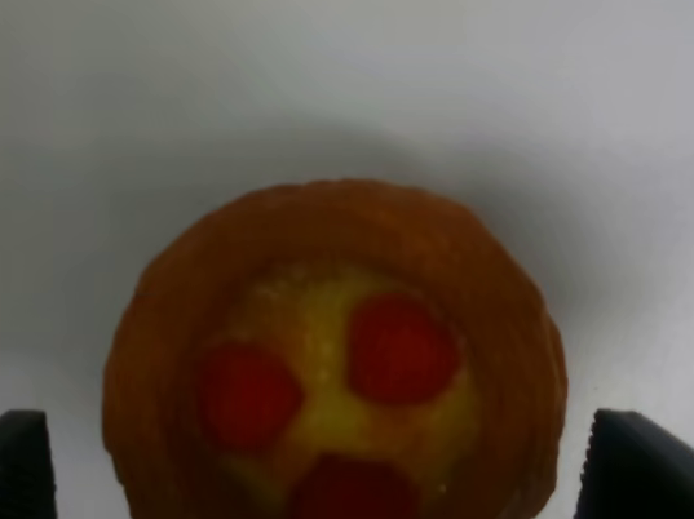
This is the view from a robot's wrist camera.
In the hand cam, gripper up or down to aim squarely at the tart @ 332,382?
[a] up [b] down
[a] up
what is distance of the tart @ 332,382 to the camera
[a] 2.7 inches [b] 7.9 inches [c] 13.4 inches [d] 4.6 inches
[d] 4.6 inches
